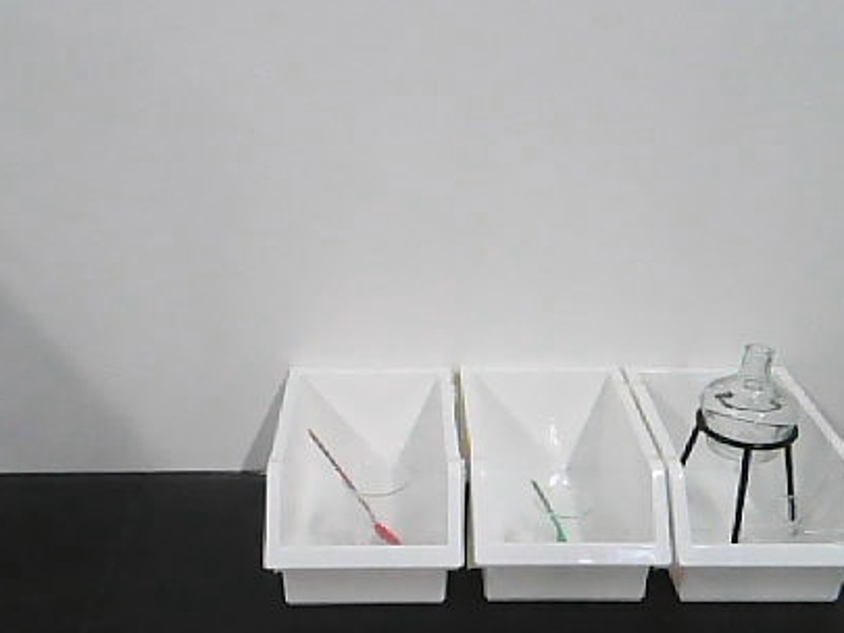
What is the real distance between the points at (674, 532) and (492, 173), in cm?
34.5
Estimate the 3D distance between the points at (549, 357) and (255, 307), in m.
0.28
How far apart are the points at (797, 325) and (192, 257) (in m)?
0.57
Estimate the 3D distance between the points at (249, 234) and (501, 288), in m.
0.23
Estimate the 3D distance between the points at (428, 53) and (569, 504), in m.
0.42
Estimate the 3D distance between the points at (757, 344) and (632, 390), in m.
0.14
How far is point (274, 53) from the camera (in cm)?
85.9
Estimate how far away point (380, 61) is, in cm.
86.3
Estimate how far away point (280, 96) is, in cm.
87.5
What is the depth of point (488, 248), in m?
0.93
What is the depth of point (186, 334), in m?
0.96
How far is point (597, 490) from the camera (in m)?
0.98
